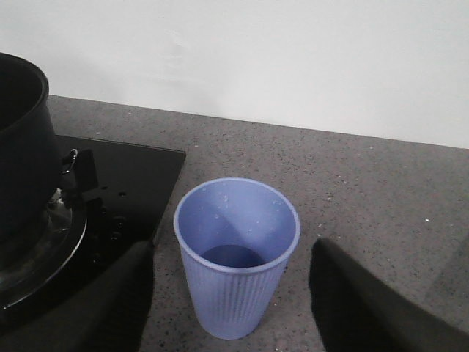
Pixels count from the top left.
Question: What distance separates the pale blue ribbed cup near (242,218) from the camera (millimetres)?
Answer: About 282 mm.

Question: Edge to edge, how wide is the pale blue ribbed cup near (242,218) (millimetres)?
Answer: Roughly 75 mm.

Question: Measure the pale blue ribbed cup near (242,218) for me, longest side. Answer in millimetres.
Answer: About 114 mm, I think.

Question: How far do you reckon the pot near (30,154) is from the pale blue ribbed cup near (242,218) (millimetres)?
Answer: I'd say 158 mm.

